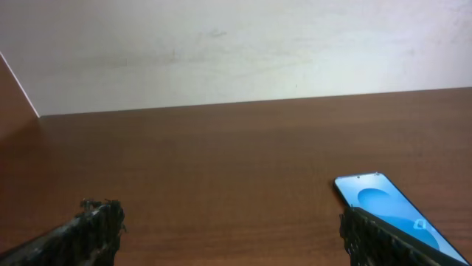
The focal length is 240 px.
how far do the fingers have to go forward to get to the phone at (367,191)
Report lengths in centimeters.
17.9cm.

left or right of the jaws: the phone at (367,191)
Right.

